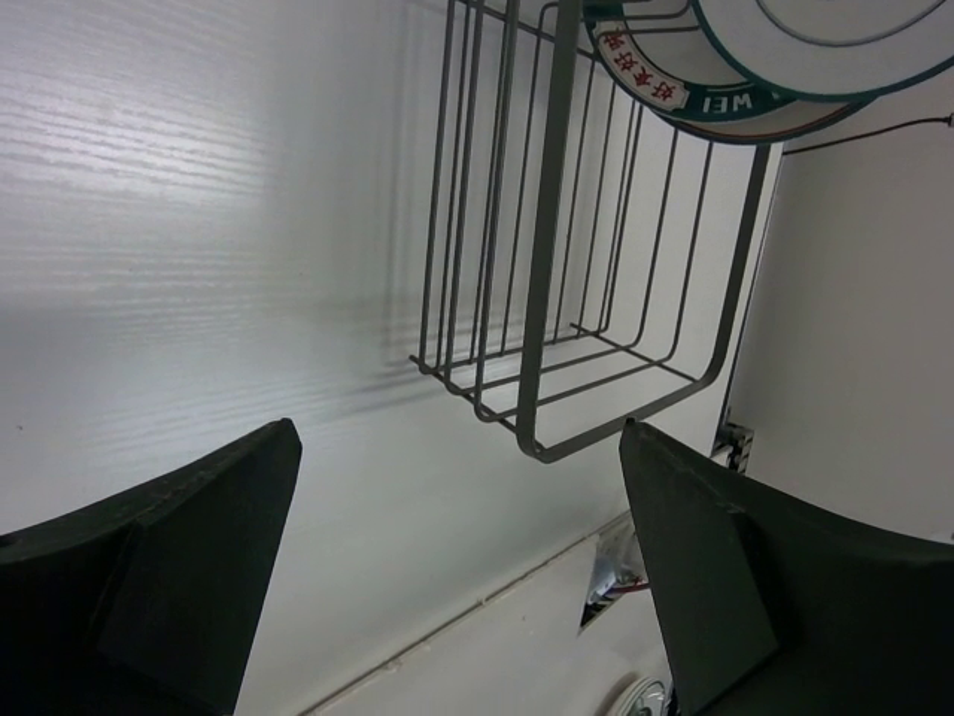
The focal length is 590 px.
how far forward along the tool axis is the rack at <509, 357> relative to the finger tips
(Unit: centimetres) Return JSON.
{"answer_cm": 19.4}
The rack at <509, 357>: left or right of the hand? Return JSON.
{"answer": "right"}
